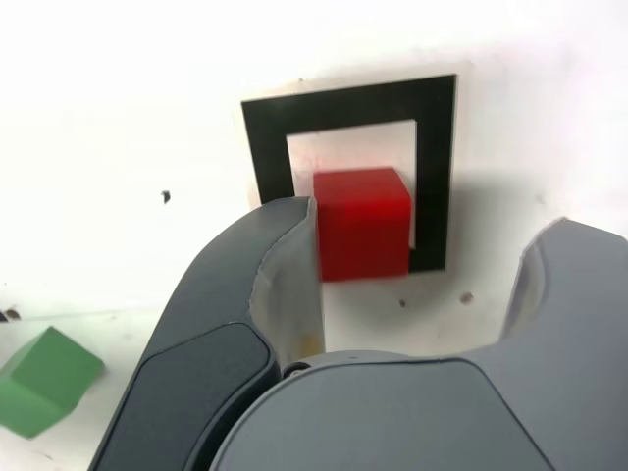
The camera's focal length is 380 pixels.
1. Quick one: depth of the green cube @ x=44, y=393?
About 212 mm.
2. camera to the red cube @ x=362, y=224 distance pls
Estimated at 158 mm.
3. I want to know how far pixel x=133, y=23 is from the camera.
The depth is 158 mm.
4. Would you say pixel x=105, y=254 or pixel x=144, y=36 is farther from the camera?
It would be pixel x=105, y=254.
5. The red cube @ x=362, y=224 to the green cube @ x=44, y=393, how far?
Around 202 mm, point to point.
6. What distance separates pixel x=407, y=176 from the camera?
Pixel x=407, y=176 sits about 193 mm away.
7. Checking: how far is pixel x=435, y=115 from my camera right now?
It's 178 mm away.
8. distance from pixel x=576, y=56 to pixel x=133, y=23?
Best guess: 191 mm.
